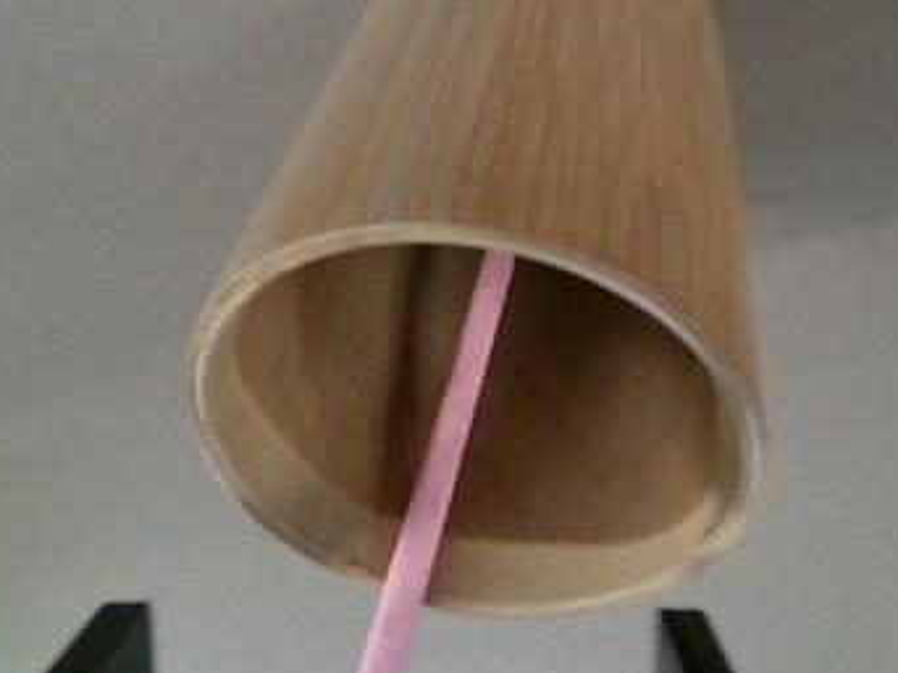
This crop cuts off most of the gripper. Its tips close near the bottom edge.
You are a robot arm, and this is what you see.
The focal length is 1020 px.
1. Estimate the vertical offset, in the gripper's frame, from the end-effector axis to the tan cup. Roughly is fine.
Up: 86 mm
2. Which way to the tan cup from the tool tip, left or right?
Right
